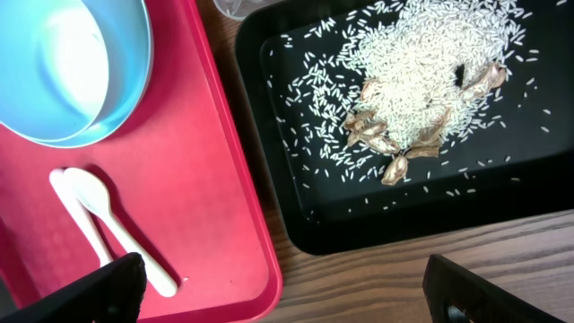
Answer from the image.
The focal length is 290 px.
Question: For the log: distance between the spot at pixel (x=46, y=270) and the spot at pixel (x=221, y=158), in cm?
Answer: ~24.5 cm

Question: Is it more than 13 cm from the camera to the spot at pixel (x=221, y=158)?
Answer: Yep

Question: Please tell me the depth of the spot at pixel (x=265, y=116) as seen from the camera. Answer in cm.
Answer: ~23.5 cm

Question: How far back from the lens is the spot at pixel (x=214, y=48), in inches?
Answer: ~9.5 in

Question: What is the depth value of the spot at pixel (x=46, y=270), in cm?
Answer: ~31.5 cm

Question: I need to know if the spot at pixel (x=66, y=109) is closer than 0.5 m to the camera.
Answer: Yep

